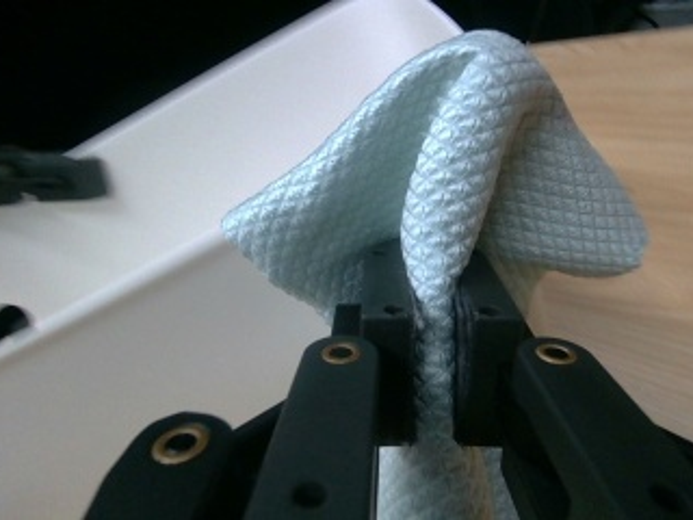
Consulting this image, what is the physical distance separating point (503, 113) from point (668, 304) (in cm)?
16.9

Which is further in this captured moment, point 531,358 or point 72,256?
point 72,256

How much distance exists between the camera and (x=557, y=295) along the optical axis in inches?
9.04

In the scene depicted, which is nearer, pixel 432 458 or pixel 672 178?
pixel 432 458

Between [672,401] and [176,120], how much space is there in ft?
0.888

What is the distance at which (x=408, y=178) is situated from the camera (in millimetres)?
93

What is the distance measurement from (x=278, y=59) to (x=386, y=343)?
0.223 metres

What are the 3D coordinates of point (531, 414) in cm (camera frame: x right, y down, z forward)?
(2.5, 2.1, 6.2)

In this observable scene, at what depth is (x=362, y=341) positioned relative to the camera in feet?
0.240

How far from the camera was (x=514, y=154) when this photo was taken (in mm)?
92

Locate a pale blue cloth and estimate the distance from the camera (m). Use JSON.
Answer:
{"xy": [479, 163], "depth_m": 0.084}

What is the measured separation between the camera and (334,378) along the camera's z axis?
2.58 inches

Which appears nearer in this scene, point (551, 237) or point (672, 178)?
point (551, 237)

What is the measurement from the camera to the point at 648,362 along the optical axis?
185mm

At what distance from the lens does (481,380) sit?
2.94 inches

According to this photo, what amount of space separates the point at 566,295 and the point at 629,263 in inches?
5.64

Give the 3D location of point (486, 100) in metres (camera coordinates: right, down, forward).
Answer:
(0.025, -0.028, 0.082)

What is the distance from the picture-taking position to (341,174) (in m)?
0.089
